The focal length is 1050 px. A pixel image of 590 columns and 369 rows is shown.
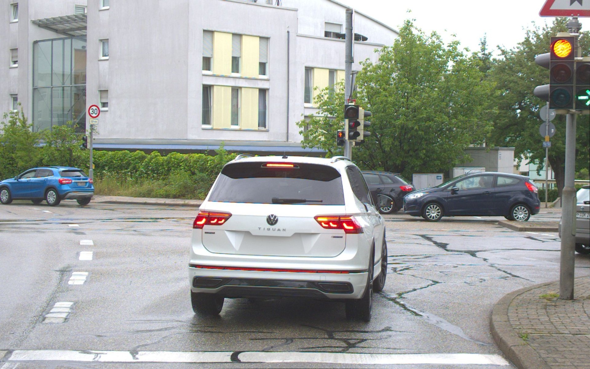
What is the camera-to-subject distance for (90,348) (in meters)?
8.84

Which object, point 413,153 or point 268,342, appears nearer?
point 268,342

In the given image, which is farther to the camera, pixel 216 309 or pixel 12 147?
pixel 12 147

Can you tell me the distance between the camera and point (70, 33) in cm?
6527

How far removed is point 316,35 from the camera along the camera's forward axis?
5944 centimetres

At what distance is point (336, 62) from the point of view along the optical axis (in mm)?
60746

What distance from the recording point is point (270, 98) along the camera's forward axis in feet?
189

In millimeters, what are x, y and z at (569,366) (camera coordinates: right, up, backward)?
(2103, -1401, -8006)

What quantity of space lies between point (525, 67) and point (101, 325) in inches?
2103

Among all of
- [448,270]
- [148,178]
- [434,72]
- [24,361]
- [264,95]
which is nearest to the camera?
[24,361]

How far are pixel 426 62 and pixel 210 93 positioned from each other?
1728 centimetres

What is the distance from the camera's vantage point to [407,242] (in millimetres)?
21898

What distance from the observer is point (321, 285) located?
9.49m

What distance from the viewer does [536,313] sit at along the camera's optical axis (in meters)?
11.0

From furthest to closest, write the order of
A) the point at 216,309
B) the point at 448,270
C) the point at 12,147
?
1. the point at 12,147
2. the point at 448,270
3. the point at 216,309

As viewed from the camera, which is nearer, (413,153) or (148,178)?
(413,153)

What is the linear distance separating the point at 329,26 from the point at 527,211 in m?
35.5

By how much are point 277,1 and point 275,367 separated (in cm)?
5322

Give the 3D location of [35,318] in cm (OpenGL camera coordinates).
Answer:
(-252, -133, -1029)

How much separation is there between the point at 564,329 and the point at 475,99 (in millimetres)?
30747

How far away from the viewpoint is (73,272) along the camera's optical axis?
14.7 m

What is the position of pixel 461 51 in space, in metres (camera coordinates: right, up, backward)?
(6.60, 5.01, -41.22)

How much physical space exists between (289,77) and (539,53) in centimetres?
1593
